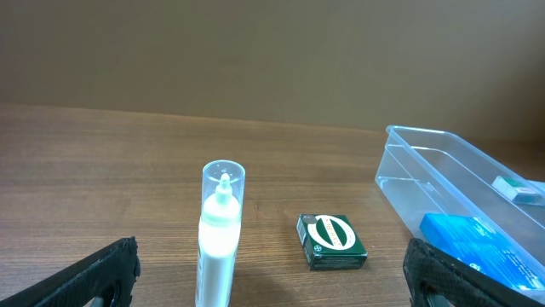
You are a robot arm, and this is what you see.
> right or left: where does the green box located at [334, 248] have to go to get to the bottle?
Left.
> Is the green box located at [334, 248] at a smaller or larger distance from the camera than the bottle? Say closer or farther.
Farther.
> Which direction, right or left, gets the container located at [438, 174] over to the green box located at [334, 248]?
Left.
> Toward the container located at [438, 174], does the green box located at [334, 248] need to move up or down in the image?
Up.
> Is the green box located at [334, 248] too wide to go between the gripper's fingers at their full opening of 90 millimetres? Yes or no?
No.
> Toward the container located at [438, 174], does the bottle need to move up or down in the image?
Up.
